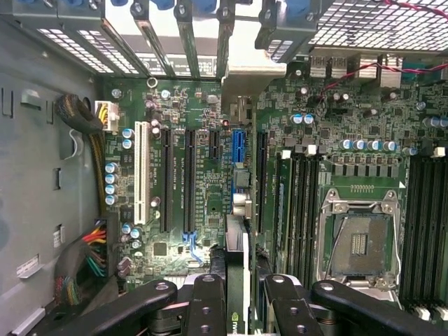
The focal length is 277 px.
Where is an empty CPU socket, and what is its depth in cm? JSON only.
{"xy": [357, 241], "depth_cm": 25.3}
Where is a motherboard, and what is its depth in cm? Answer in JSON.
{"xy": [204, 210], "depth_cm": 24.6}
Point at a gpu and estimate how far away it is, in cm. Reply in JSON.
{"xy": [237, 269], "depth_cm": 12.9}
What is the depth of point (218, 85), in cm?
23.9
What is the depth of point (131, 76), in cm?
23.0
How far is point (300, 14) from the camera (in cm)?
12.8
